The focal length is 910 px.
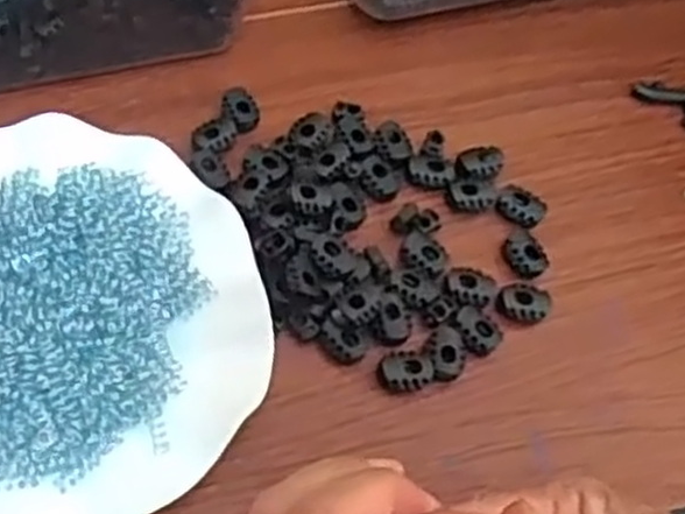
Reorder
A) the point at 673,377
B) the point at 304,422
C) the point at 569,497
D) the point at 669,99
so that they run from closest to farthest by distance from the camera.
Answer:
the point at 569,497
the point at 304,422
the point at 673,377
the point at 669,99

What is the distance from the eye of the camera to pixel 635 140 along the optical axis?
489 millimetres

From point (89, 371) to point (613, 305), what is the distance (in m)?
0.237

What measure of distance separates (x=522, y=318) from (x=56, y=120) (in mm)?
226

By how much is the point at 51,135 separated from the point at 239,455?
164 mm

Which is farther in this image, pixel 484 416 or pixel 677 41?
pixel 677 41

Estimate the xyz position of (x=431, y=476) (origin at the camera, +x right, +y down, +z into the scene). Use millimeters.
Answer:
(35, 90, 390)

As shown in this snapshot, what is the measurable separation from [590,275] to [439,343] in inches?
3.28

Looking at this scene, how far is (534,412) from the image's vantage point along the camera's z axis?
40.8 cm

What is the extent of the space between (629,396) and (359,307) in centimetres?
12.4

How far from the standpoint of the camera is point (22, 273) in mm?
358

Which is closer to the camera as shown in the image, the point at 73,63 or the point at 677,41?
the point at 73,63

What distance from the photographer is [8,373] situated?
34.2cm

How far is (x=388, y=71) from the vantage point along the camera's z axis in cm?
48.2

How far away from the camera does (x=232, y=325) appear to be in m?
0.376

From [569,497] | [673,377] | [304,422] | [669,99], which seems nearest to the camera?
[569,497]

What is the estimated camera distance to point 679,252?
46.5cm

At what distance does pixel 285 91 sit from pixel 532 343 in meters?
0.170

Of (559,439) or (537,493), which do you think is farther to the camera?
(559,439)

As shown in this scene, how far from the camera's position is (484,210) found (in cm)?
44.4

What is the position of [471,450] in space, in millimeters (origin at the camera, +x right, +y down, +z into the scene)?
(52, 81, 397)

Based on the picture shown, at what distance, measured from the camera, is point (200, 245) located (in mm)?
389

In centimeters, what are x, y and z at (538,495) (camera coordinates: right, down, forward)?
(6.6, 8.2, 33.2)
